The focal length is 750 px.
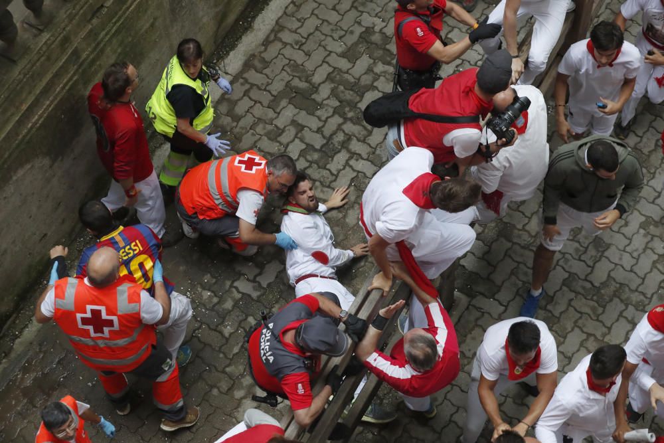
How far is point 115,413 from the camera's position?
19.5 ft

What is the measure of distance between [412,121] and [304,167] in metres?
1.85

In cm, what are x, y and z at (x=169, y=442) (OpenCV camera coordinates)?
(-126, 171, 580)

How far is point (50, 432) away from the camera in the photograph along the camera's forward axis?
183 inches

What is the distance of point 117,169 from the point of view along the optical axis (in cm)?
591

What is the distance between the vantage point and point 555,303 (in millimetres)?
6320

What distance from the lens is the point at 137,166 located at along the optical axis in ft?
20.0

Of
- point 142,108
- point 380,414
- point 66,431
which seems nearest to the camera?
point 66,431

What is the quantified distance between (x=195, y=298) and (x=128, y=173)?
1226 mm

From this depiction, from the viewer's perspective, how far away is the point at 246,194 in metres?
5.89

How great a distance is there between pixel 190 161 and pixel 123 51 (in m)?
1.10

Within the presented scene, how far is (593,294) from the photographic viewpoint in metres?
6.35

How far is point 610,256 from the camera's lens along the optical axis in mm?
6504

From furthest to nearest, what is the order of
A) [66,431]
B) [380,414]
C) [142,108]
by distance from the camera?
[142,108], [380,414], [66,431]

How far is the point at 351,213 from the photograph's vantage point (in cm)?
673

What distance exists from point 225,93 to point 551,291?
3617 mm

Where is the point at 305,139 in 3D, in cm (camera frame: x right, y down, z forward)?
(-26, -78, 710)

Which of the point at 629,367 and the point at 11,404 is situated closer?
the point at 629,367

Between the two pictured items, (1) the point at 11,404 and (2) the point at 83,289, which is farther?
(1) the point at 11,404

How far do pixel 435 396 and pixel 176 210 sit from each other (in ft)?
8.88

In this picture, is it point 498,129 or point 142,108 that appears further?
point 142,108

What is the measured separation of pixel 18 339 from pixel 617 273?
201 inches

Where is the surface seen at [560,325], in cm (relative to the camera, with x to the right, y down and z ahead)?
(190, 86, 622)
